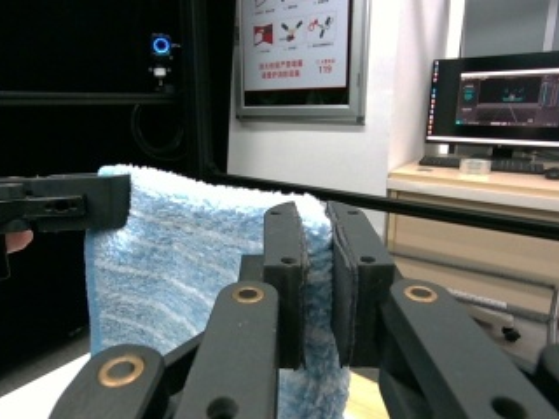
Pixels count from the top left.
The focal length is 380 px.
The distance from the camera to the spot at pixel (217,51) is 1.44 metres.
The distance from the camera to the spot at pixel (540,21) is 1.57 metres.
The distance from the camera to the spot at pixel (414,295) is 0.07 metres.
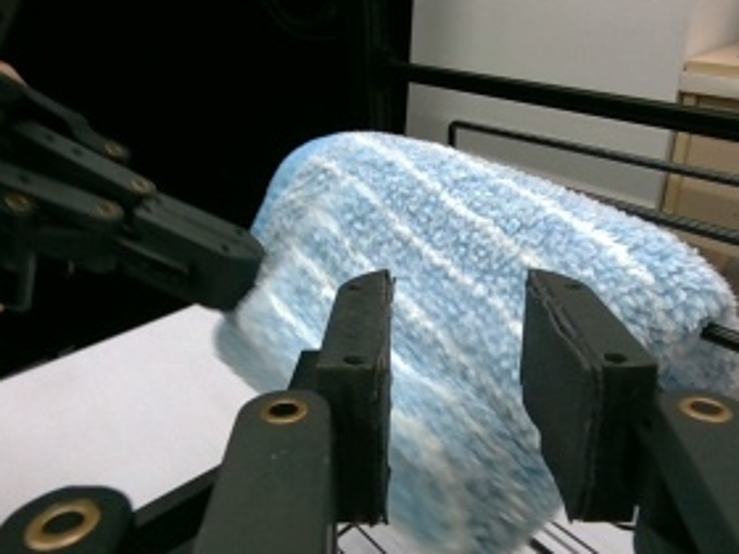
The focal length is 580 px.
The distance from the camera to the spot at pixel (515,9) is 1.43 metres.
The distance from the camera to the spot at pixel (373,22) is 1.42 metres.
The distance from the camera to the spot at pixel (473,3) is 1.52 metres.
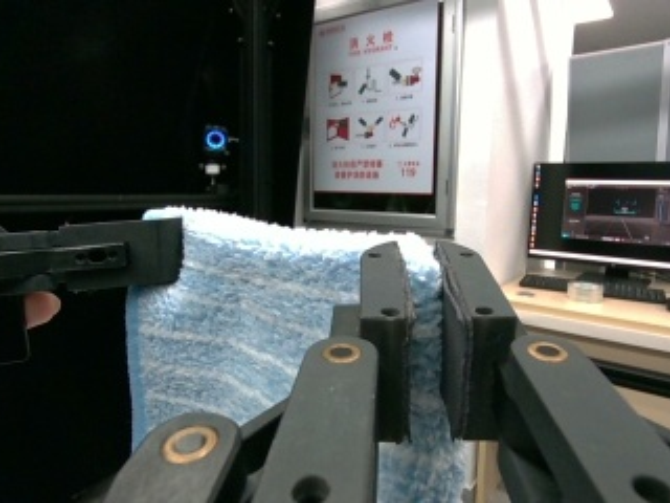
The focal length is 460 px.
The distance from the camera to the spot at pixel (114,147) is 1.30 metres.
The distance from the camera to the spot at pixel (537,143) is 1.66 metres.
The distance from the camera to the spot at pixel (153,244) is 0.17 metres.
